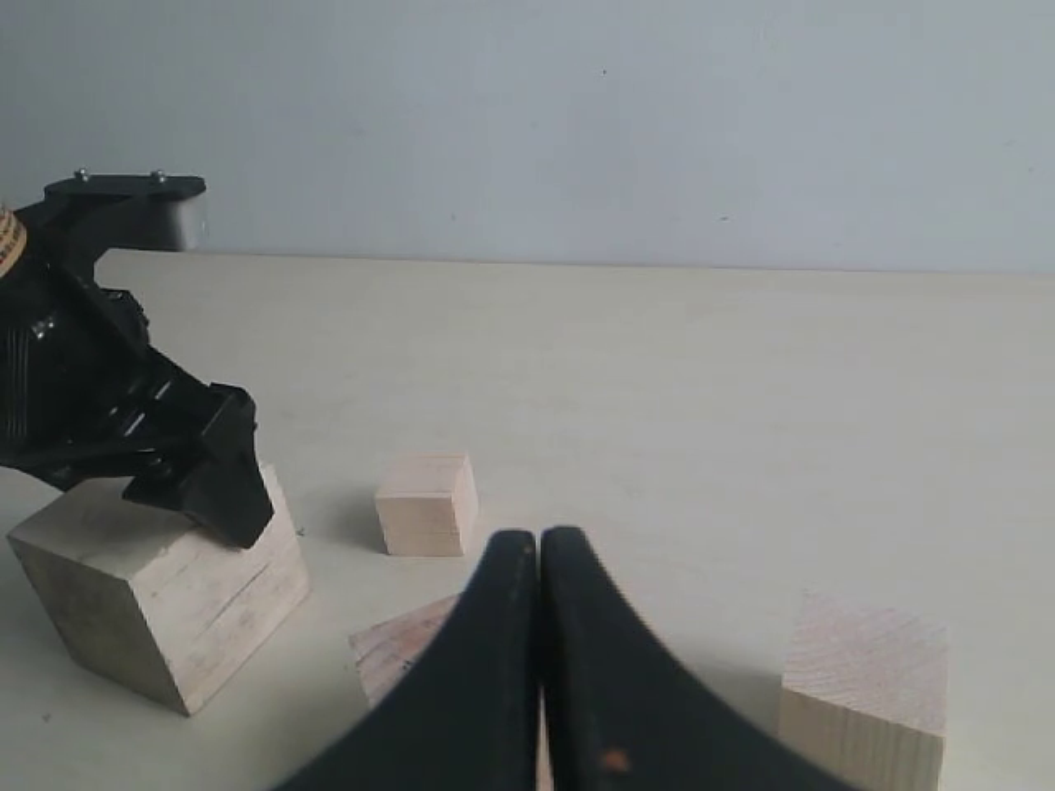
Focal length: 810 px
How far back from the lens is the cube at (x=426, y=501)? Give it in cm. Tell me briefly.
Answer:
The cube at (x=426, y=501) sits 39.8 cm from the camera.
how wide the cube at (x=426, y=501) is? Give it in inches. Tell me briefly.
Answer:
The breadth of the cube at (x=426, y=501) is about 2.1 in.
